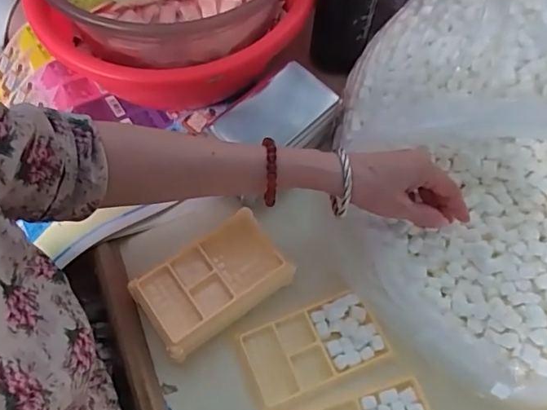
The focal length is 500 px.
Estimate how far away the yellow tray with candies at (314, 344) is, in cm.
47.5
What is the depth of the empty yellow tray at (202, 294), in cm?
48.2
